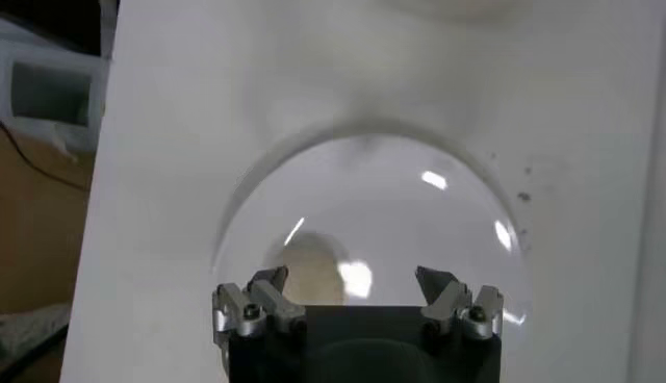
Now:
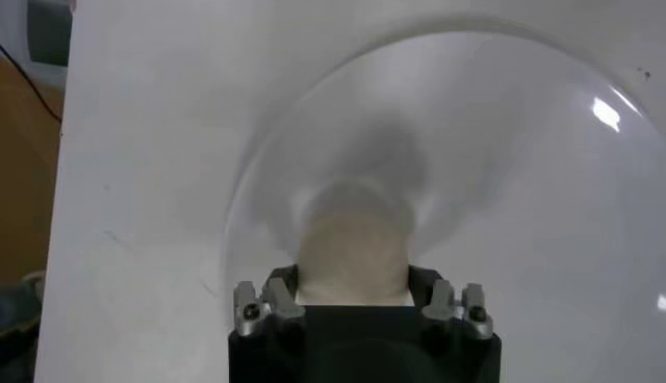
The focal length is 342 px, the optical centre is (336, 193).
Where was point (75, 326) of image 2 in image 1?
[93, 337]
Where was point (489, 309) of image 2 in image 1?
hidden
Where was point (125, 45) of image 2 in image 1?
[140, 124]
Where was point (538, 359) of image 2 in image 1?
hidden
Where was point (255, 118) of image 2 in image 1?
[236, 176]
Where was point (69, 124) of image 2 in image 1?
[94, 182]
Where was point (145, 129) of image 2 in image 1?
[153, 185]
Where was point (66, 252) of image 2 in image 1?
[88, 279]
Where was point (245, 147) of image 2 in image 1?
[229, 197]
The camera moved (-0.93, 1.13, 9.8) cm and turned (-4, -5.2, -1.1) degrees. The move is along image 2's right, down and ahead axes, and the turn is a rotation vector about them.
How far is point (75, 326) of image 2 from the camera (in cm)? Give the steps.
Match in image 1: (93, 337)
Lens distortion: small
Corrected for the turn = (93, 337) rotated by (4, 5.2, 1.1) degrees = (140, 298)
Shift in x = 140 - 75 = 65 px
Pixels from centre = 140 - 336 = -196 px
Depth = (focal length * move right - pixels from centre * move ahead) / shift = (342 * (-0.93) - (-196) * 9.8) / 65 = (-318.06 - (-1920.8)) / 65 = 1602.74 / 65 = 24.7 cm
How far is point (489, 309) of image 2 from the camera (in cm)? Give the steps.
Match in image 1: hidden, so can't triangulate
Depth ~ 24.8 cm
